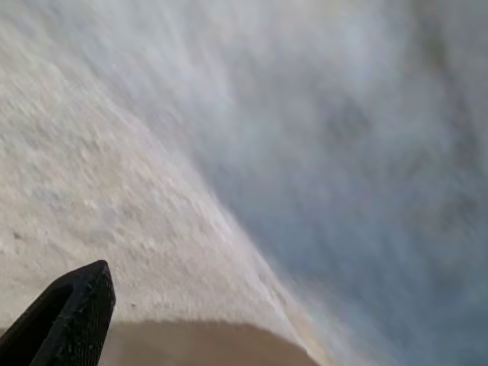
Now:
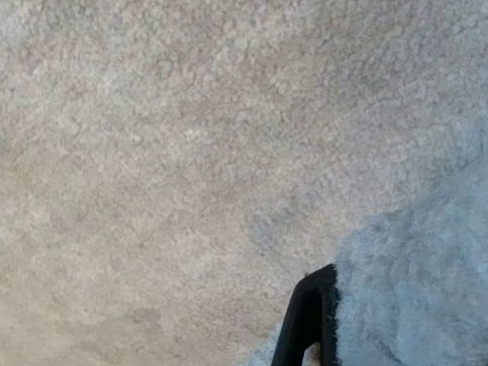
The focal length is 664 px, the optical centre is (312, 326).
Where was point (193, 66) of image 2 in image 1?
out of view
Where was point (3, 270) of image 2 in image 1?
out of view
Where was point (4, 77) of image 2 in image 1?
out of view
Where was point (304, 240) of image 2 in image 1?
out of view
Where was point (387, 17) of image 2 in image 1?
out of view
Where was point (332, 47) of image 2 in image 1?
out of view
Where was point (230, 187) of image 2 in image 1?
out of view
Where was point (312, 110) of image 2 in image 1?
out of view
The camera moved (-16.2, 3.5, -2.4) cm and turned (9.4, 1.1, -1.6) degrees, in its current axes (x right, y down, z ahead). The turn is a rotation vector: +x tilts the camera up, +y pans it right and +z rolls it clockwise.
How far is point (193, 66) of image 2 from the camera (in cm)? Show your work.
Match in image 1: out of view, so can't triangulate
Estimated depth ≈ 26.4 cm
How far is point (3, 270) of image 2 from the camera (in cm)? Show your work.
Match in image 1: out of view, so can't triangulate
Estimated depth ≈ 50.2 cm
